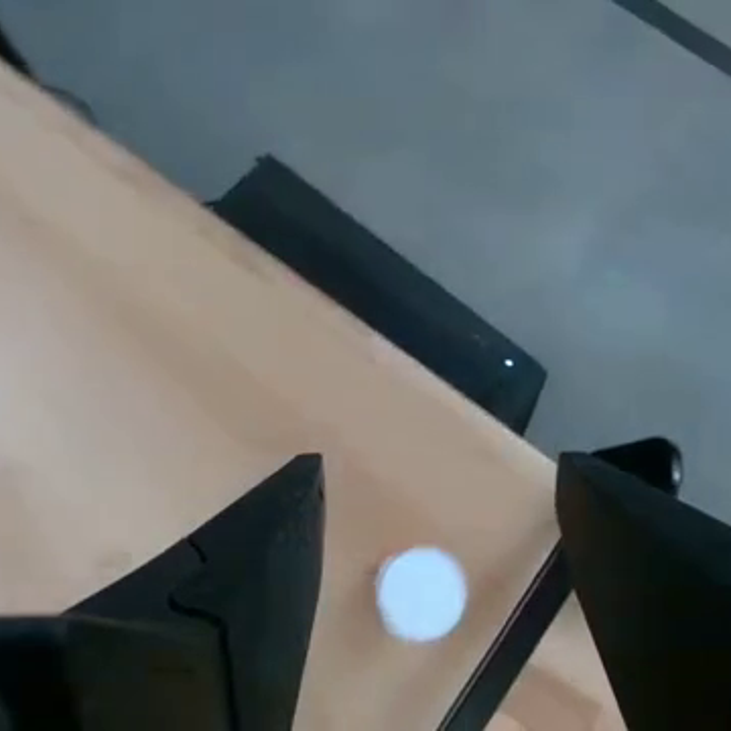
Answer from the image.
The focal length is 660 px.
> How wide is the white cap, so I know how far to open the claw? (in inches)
roughly 1.1 in
